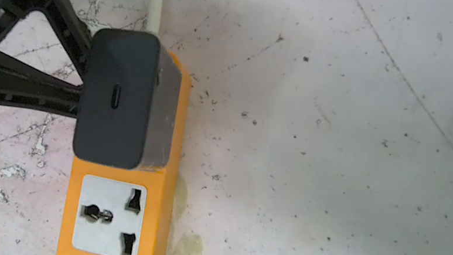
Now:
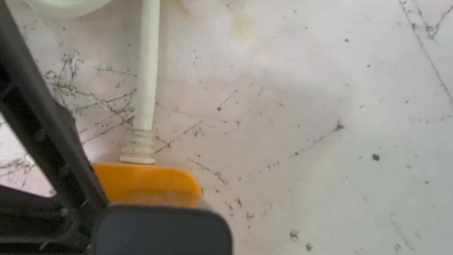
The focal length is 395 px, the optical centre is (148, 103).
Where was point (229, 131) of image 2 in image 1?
[202, 44]
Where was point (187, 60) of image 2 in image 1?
out of view
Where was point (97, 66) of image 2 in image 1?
[112, 5]
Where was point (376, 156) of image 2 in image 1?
[306, 58]
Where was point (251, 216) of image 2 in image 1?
[215, 102]
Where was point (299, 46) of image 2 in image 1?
out of view
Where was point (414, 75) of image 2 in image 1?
out of view
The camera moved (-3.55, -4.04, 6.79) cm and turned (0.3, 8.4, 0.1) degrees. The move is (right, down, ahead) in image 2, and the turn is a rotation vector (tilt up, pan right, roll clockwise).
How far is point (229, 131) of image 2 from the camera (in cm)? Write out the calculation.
In image 1: (202, 44)
Lens distortion: small
Without the rotation = (202, 44) rotated by (-0.3, -8.4, -0.1) degrees = (144, 47)
Shift in x = 144 - 229 = -85 px
Pixels from centre = 144 - 148 = -4 px
Depth = (focal length * move right - pixels from centre * move ahead) / shift = (395 * (-3.55) - (-4) * 6.79) / (-85) = (-1402.25 - (-27.16)) / (-85) = -1375.09 / (-85) = 16.2 cm
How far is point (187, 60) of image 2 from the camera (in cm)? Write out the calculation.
In image 1: out of view, so can't triangulate
Depth: about 16.5 cm
